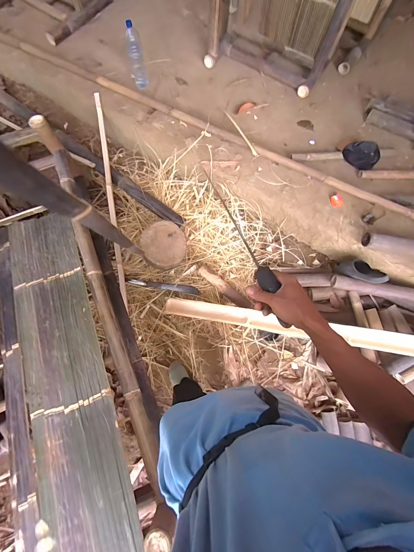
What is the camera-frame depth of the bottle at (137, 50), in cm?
144.1
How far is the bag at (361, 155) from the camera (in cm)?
140.4
